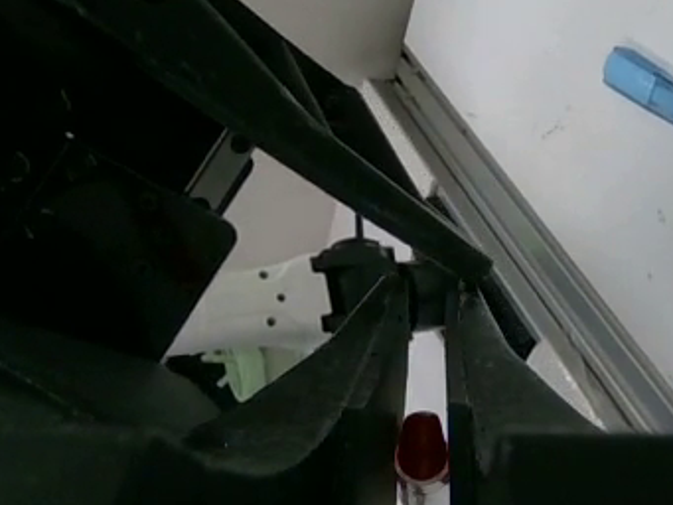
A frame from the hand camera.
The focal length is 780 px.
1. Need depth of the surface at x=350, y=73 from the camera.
Maybe 84.5 cm.
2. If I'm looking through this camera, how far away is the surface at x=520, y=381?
9.0 cm, roughly.
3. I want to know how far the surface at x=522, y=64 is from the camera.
Maybe 58.6 cm.
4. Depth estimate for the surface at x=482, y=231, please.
65.4 cm or so.
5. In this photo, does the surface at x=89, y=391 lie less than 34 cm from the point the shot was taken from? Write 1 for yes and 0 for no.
1
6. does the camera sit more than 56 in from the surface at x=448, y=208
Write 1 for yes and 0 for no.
0
